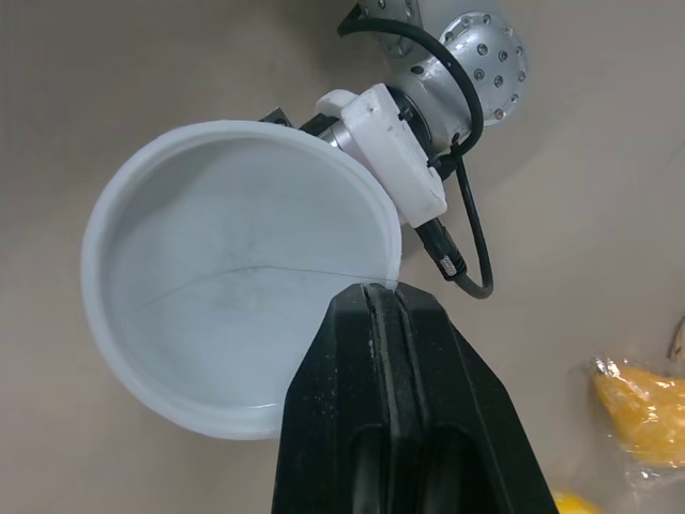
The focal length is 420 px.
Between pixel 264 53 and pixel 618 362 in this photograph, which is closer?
pixel 264 53

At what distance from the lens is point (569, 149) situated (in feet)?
1.014

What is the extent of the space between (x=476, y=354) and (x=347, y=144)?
74 millimetres

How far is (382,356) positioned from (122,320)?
57 millimetres

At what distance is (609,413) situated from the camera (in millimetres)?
324

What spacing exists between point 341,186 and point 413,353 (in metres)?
0.048

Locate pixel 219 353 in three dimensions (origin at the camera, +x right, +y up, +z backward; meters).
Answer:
(-0.030, -0.023, -0.100)

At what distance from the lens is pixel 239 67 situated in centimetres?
22.3

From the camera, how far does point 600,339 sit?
1.102 ft

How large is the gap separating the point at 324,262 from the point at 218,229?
0.090 ft

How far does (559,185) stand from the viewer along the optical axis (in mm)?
308

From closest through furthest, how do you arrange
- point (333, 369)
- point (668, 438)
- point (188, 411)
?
point (333, 369) < point (188, 411) < point (668, 438)

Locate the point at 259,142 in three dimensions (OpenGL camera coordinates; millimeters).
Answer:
(-19, 25, -91)

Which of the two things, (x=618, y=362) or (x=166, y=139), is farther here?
(x=618, y=362)

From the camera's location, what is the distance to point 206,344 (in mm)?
99

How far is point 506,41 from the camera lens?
0.666 feet

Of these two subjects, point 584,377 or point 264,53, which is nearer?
point 264,53

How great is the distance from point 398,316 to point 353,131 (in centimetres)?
6.4

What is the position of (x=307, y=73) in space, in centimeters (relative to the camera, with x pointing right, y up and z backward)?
(-2.1, 10.5, -23.7)

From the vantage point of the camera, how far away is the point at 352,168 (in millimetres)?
98

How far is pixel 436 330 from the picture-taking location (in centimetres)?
7.1

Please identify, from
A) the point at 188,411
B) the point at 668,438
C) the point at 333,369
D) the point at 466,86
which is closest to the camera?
the point at 333,369
